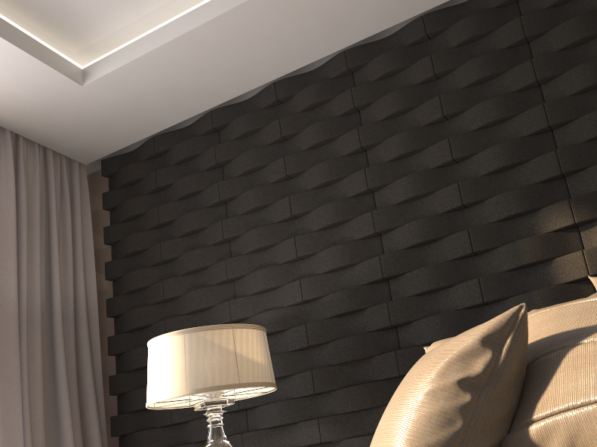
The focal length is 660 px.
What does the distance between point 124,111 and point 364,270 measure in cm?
149

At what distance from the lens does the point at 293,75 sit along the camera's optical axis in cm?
333

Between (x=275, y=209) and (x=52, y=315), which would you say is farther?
(x=52, y=315)

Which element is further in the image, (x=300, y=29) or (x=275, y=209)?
(x=275, y=209)

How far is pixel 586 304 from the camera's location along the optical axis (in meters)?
1.44

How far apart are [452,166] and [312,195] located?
67cm

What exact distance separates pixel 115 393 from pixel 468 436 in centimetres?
250

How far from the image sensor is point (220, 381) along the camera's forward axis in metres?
2.28

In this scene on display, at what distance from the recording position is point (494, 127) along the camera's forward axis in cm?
260

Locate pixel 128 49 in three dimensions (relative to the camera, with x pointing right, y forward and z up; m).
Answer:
(-0.74, 3.04, 0.77)

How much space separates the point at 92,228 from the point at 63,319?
703mm

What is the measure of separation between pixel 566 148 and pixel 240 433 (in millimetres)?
1852

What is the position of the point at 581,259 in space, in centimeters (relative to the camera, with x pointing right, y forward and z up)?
(101, 227, -13)

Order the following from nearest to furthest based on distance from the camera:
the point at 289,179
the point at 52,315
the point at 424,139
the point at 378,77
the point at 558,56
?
the point at 558,56 → the point at 424,139 → the point at 378,77 → the point at 289,179 → the point at 52,315

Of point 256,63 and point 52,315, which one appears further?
point 52,315

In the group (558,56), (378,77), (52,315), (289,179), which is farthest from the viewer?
(52,315)

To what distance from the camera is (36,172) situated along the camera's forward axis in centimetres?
357

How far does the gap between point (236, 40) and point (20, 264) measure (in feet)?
4.84

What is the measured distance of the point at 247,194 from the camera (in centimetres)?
321

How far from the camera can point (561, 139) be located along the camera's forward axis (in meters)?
2.44

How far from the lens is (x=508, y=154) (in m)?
2.51

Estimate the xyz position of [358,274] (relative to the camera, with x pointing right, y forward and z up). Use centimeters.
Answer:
(26, 281, -22)

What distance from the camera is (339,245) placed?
2860mm
